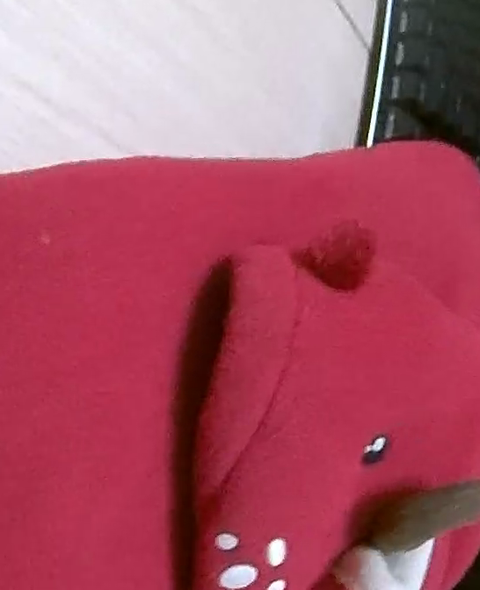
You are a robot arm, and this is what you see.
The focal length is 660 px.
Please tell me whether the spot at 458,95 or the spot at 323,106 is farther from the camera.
spot at 458,95
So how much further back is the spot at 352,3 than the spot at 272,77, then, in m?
0.058
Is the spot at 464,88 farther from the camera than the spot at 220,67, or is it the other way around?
spot at 464,88
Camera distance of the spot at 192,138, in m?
0.248
